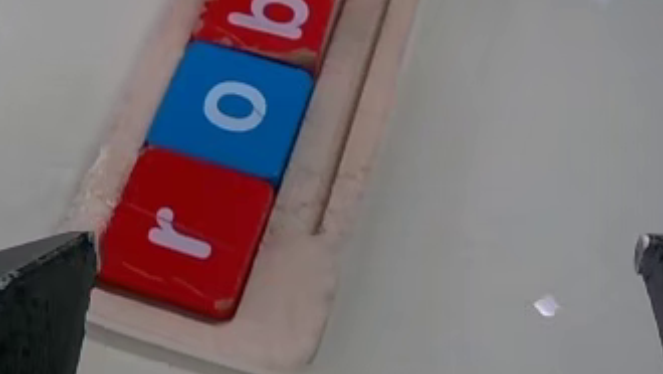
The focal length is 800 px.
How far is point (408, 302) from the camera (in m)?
0.176
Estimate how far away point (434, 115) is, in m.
0.198
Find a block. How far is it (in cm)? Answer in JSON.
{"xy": [232, 109], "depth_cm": 18.2}
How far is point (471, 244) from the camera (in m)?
0.183
